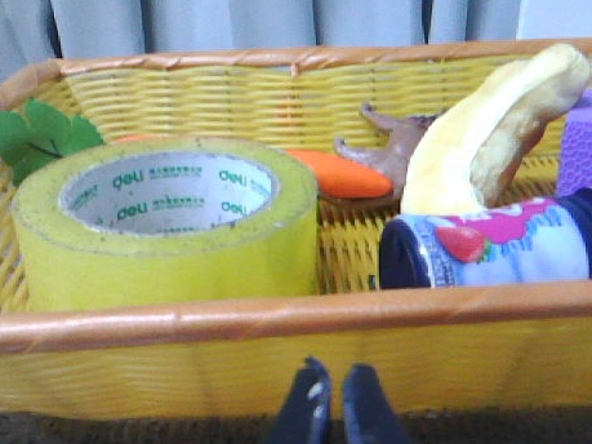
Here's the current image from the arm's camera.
Only counting the approach direction, the glossy printed can near (539, 239) is forward of the fingertip plane by 0.107 meters.
To be in line with the carrot near (345, 178), the fingertips should slide 0.011 meters to the right.
For the fingertips to be even with the carrot near (345, 178), the arm must advance 0.216 meters.
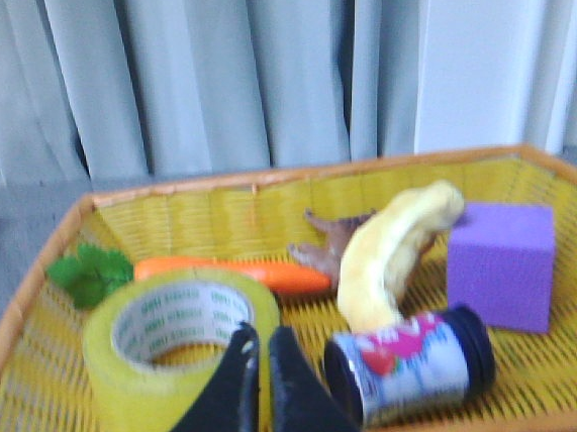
Only counting the approach direction, the tape near (171, 310) is forward of the fingertip plane by 0.188 meters.
To be in line with the carrot near (286, 279), the fingertips should slide 0.024 meters to the right.
For the fingertips to be even with the carrot near (286, 279), the arm must advance 0.226 meters.
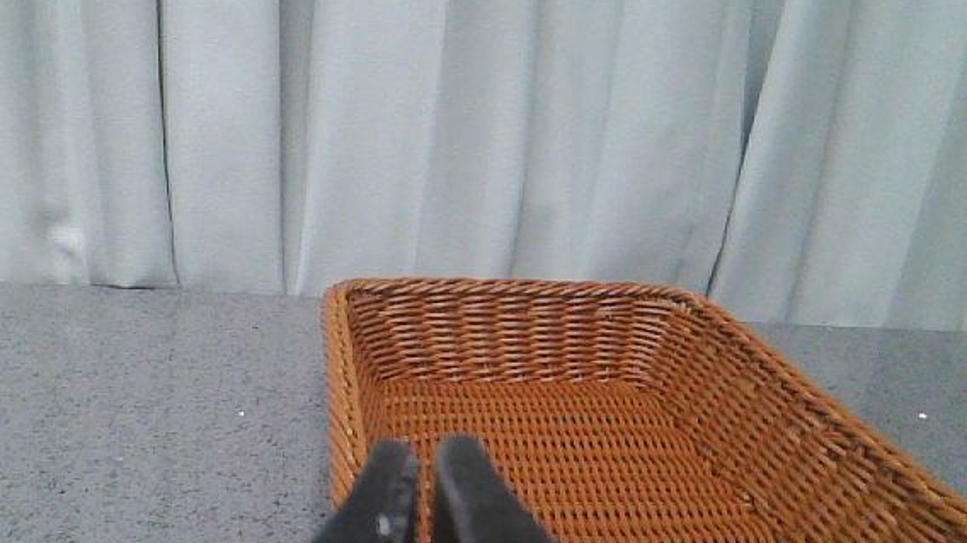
Only counting the approach direction, the brown wicker basket near (703, 479) is forward of the fingertip plane by 0.271 meters.
To be in line with the brown wicker basket near (703, 479), the fingertips should slide 0.147 meters to the right.
